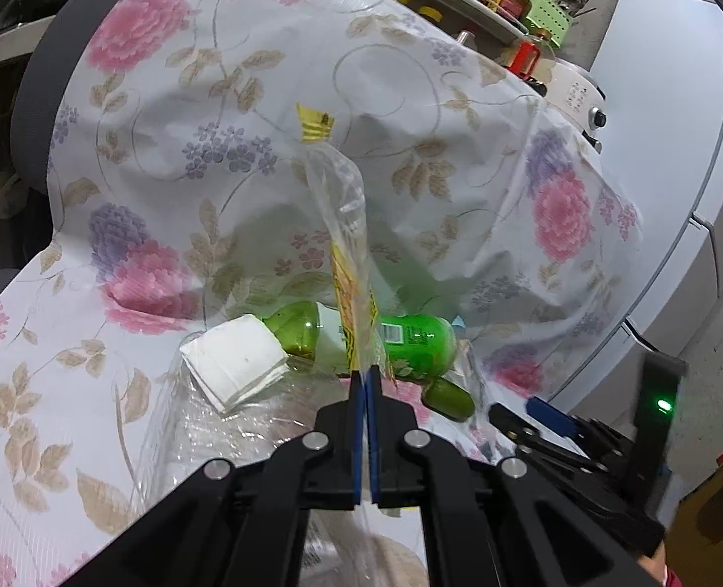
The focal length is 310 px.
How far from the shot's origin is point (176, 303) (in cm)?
24.7

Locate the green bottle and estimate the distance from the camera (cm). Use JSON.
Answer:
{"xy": [413, 338], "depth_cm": 28.9}

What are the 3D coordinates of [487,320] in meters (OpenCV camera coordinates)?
(0.151, 0.032, 0.351)

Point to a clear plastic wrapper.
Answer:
(347,248)

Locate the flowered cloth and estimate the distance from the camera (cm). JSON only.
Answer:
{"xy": [161, 117], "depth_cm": 17.7}

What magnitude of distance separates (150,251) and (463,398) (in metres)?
0.33

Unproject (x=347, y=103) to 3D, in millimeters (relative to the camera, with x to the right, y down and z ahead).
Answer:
(-10, -143, 201)

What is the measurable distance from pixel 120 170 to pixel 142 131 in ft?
0.13

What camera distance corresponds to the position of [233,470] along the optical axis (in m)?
0.06

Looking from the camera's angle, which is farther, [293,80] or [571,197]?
[571,197]

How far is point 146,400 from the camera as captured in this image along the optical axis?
0.567ft

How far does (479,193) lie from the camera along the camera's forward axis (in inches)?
10.57

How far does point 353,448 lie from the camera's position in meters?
0.08

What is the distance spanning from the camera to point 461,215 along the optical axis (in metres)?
0.27

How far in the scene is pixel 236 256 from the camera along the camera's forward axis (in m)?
0.24

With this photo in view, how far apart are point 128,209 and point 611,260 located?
570mm

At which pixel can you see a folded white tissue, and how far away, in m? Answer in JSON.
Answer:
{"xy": [237, 363], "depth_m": 0.197}

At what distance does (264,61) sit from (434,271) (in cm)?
24.5

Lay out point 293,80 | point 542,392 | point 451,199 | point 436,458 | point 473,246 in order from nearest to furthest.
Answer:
point 436,458 < point 293,80 < point 451,199 < point 473,246 < point 542,392

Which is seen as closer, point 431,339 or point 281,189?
point 281,189

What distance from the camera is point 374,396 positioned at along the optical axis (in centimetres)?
10.0
